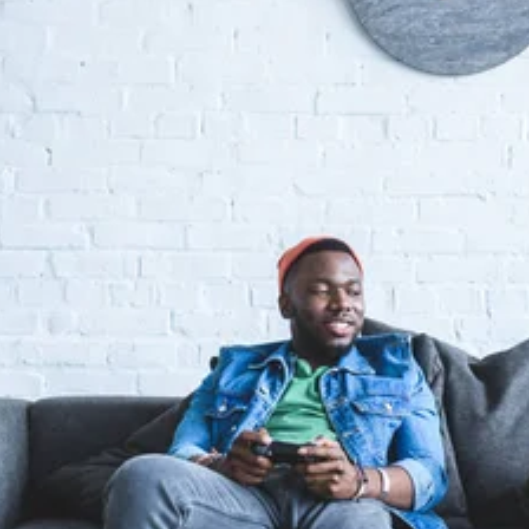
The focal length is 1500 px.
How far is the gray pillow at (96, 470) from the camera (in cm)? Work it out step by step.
Edges: (35, 499), (180, 418)
Actual span ≈ 35.4 cm
Span in pixels = √((180 − 35)² + (499 − 418)²) = 166 px
Depth = focal length × actual span ÷ span in pixels = 1500 × 35.4 ÷ 166 = 319.9 cm
